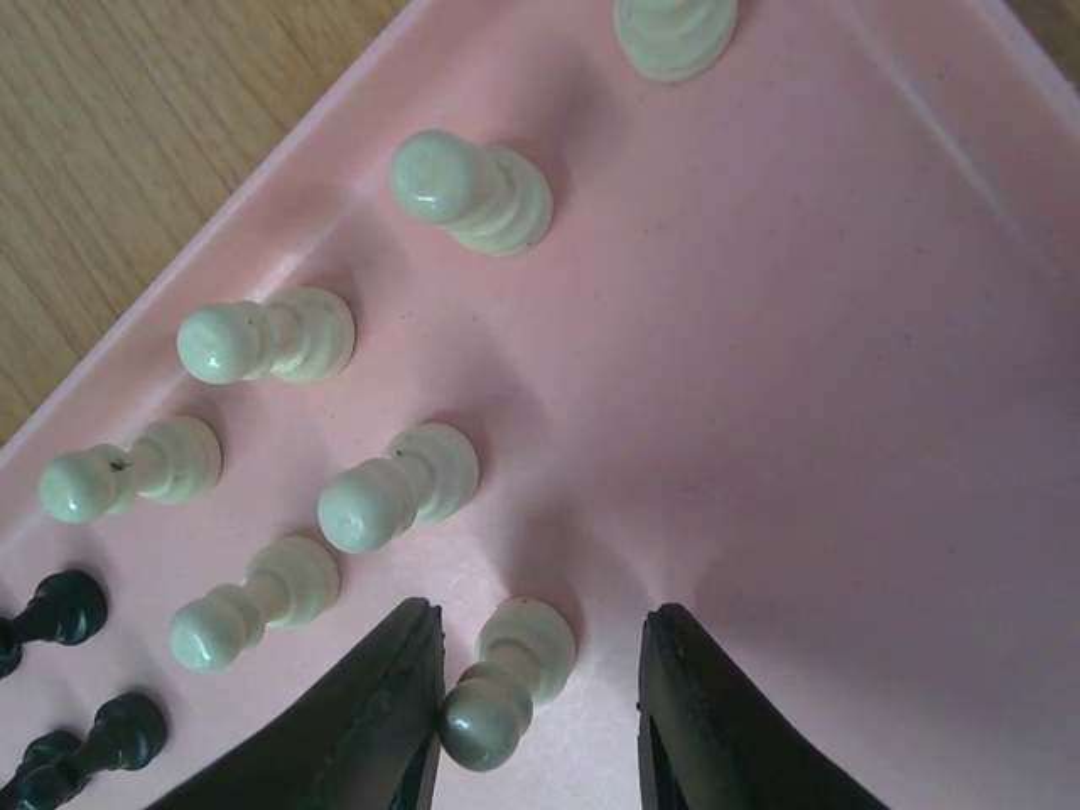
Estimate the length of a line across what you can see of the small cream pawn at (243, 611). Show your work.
Actual size ≈ 2.8 cm
Opposite edges: (174, 653), (331, 559)
Apparent size = √((331 - 174)² + (653 - 559)²) = 183 px
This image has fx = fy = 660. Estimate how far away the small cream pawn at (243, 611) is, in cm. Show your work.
Depth = focal length · actual size / apparent size = 660 · 2.8 / 183 = 10.1 cm
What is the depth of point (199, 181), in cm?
12.1
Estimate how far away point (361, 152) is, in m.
0.103
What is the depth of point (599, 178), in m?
0.096
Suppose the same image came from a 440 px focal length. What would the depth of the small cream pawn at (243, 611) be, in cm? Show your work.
Depth = focal length · actual size / apparent size = 440 · 2.8 / 183 = 6.7 cm
